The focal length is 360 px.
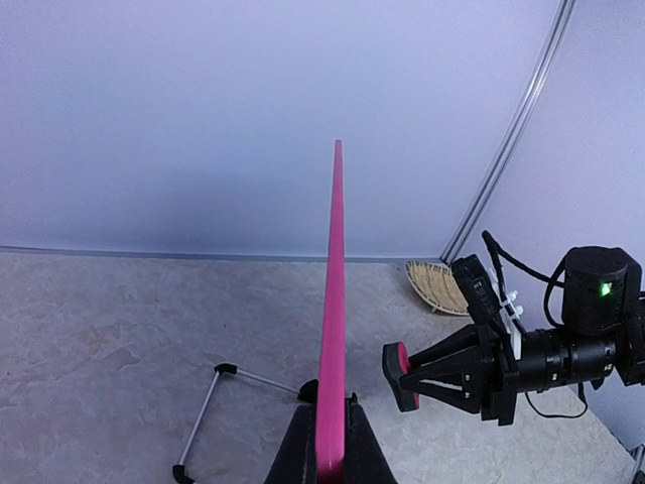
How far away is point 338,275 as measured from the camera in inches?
5.05

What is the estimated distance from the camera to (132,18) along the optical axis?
34.2 cm

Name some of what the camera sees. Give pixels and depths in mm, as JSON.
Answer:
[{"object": "eraser", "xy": [397, 374], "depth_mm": 298}]

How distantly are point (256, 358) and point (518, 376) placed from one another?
305mm

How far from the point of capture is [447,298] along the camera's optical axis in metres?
0.730

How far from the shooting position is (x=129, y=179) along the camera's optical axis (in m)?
0.466

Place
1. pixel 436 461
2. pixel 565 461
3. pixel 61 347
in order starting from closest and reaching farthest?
pixel 61 347
pixel 436 461
pixel 565 461

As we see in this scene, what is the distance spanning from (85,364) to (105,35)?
15.52 inches

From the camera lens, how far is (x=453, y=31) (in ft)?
1.856

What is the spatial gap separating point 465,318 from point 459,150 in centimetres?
37.5

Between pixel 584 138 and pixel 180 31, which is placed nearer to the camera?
pixel 180 31

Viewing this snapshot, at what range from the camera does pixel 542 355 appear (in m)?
0.249

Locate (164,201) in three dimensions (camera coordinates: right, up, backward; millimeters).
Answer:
(-246, 64, -513)

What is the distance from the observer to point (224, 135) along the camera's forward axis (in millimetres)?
502

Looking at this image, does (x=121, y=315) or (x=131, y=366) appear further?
(x=121, y=315)

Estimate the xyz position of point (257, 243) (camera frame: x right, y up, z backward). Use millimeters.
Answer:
(-121, -2, -647)

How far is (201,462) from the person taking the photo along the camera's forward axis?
0.919 feet

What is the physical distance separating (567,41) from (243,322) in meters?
0.962
